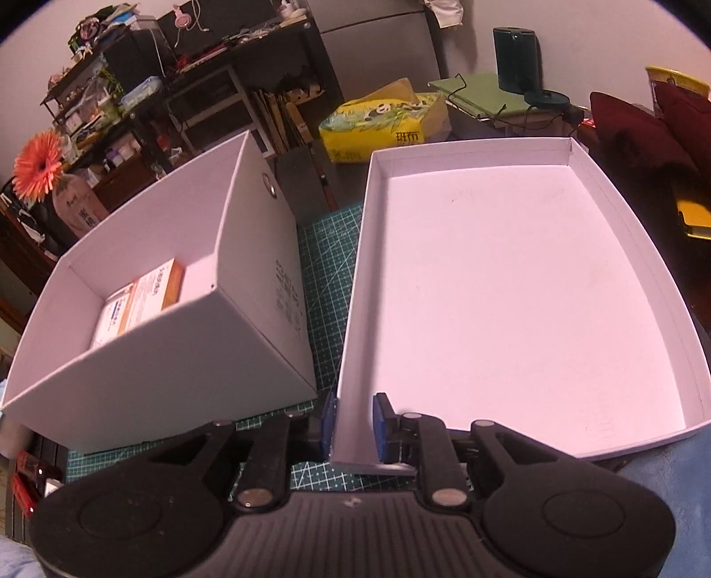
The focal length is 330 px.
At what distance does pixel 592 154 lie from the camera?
0.334 m

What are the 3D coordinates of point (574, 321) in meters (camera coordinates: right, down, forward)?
(0.137, -0.001, 0.172)

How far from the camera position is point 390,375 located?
7.29 inches

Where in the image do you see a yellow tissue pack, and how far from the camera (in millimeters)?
[382,120], 314 millimeters

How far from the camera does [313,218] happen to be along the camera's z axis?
33.5cm

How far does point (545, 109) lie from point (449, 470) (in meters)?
1.047

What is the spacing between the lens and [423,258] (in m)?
0.246

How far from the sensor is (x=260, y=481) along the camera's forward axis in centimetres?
6.2

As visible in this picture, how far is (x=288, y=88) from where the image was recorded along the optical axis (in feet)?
4.940

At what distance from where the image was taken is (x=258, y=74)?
147.3 centimetres

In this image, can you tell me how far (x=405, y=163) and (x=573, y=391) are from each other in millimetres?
265

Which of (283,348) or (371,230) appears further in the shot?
(371,230)

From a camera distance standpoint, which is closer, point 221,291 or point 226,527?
point 226,527

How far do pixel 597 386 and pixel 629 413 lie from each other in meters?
0.028

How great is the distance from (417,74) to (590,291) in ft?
5.237

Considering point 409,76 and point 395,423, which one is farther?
point 409,76

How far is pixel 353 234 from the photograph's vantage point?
29.5 centimetres

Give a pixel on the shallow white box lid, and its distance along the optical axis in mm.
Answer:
(511, 285), 190 mm

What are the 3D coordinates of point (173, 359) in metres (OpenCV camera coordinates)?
(-0.093, 0.019, 0.153)
